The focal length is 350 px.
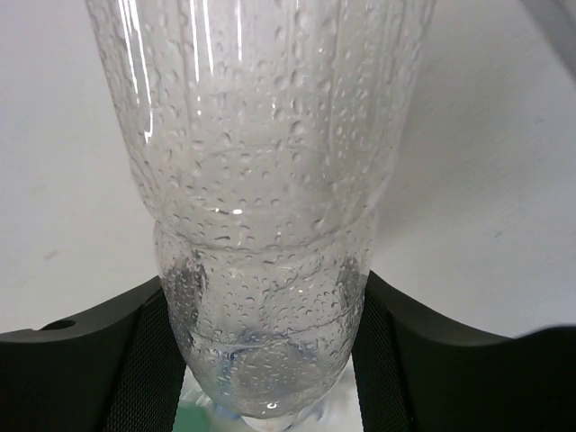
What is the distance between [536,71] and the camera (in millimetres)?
191

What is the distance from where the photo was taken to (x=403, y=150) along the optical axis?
0.227 meters

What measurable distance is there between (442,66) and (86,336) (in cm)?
21.3

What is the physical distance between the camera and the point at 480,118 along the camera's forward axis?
8.20 inches

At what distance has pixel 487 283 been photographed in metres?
0.266

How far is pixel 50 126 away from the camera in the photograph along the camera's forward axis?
267 millimetres

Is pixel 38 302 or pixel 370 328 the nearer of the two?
pixel 370 328

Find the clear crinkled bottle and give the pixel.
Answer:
[261, 181]

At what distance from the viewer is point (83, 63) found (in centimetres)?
23.7

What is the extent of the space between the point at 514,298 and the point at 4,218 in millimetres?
449

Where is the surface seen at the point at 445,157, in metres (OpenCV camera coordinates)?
(0.100, -0.041, 0.224)

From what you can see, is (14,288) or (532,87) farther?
(14,288)

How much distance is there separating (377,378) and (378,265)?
18.9 cm

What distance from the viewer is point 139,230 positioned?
304mm

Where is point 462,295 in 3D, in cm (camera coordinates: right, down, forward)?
(13.7, 5.8, 27.5)

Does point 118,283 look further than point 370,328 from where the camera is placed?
Yes

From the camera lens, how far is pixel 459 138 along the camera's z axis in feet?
0.711

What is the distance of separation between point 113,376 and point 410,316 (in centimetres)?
6.8
